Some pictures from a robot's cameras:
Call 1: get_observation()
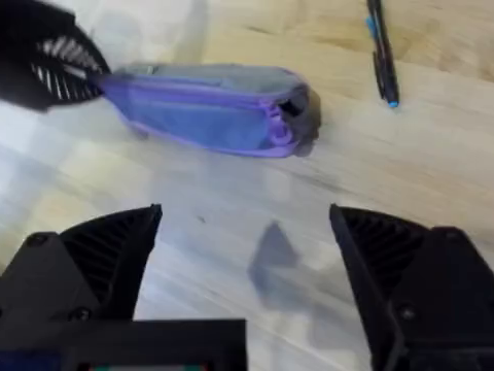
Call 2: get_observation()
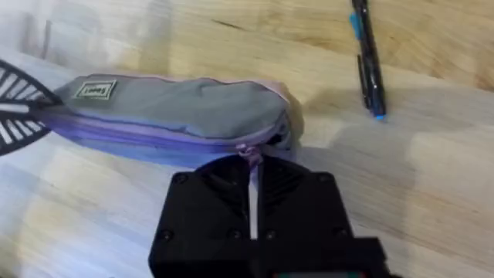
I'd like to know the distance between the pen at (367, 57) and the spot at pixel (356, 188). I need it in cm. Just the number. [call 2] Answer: 11.4
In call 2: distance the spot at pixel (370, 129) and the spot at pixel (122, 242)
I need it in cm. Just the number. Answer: 28.7
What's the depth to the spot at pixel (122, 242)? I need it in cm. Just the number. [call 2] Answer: 31.7
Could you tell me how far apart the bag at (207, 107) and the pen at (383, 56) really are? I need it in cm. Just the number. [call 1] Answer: 17.4
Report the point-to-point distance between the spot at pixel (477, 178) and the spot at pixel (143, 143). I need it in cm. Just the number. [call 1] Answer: 33.5
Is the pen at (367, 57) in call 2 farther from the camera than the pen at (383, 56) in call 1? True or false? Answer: false
